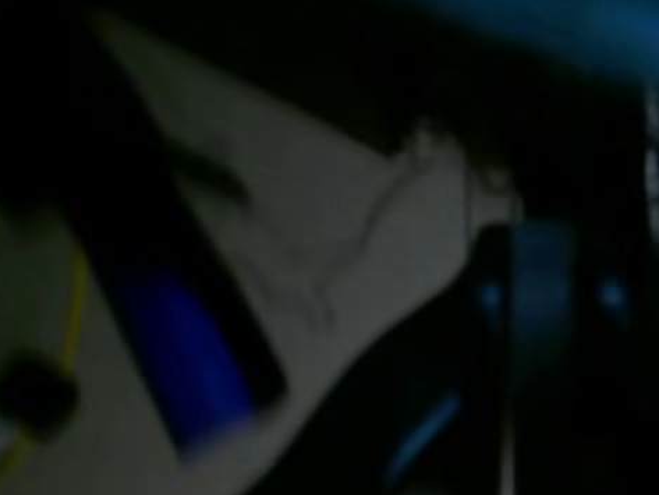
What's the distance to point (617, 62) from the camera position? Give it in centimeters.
14.2cm
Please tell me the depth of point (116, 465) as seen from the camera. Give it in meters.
0.975m
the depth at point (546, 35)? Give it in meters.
0.143m
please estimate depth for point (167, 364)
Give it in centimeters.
18.3cm
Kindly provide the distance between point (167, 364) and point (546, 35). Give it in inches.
4.3in
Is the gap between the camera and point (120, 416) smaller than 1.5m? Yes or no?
Yes
